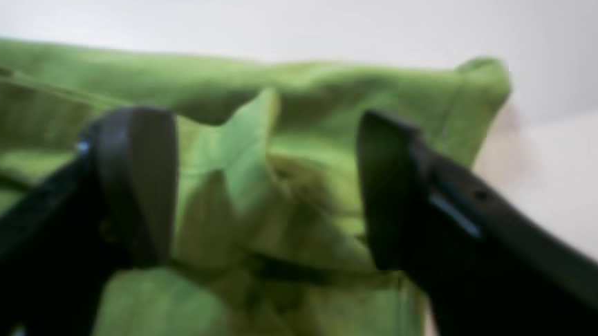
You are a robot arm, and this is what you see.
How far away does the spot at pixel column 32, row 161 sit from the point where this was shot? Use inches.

5.4 inches

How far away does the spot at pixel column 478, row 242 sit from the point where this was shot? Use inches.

2.7 inches

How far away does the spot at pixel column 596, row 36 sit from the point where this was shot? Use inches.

7.7 inches

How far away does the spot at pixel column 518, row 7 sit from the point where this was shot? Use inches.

7.8 inches

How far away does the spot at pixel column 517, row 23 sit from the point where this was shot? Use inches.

7.7 inches

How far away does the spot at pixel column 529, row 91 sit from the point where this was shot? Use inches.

7.2 inches

